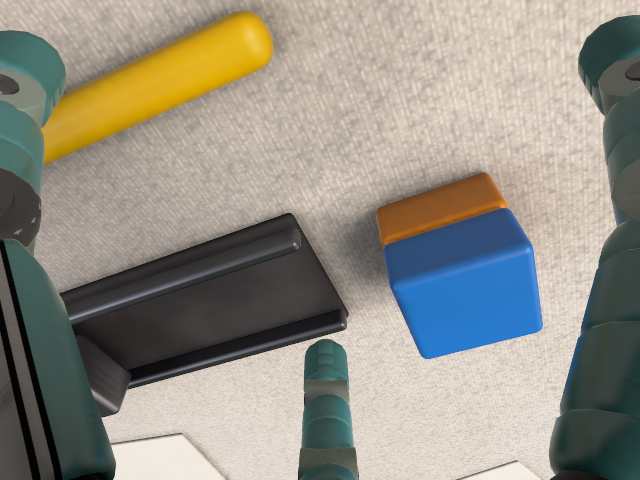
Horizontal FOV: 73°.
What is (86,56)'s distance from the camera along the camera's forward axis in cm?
17.9

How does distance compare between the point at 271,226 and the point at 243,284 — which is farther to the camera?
the point at 243,284

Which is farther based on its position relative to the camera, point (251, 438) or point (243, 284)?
point (251, 438)

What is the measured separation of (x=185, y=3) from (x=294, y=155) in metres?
0.08

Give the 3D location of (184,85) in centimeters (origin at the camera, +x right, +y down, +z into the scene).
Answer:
(-5.2, -5.9, 16.8)

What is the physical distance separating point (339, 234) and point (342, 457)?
130 millimetres

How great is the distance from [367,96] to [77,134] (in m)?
0.12

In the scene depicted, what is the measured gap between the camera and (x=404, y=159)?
21.3 centimetres

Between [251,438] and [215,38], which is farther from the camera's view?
[251,438]

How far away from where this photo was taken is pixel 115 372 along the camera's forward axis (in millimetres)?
276

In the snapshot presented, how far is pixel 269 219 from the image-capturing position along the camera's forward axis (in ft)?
0.76

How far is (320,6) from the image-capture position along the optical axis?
169 mm

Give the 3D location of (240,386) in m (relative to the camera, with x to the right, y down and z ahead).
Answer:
(-0.062, 0.114, 0.338)

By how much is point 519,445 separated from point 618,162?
418mm

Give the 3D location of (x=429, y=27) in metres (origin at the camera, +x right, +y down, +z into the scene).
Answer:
(0.044, -0.085, 0.175)

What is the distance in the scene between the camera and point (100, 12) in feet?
0.55

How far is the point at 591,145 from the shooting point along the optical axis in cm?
21.0

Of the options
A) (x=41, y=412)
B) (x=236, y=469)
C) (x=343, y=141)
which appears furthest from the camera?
(x=236, y=469)

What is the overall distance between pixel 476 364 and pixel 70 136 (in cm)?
29.7

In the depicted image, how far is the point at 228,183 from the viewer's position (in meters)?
0.22

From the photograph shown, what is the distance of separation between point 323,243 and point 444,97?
0.10 m

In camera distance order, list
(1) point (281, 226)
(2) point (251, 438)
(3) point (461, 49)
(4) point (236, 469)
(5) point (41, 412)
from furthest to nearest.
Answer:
(4) point (236, 469) > (2) point (251, 438) > (1) point (281, 226) > (3) point (461, 49) > (5) point (41, 412)

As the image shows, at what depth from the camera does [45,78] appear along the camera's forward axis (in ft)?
0.32
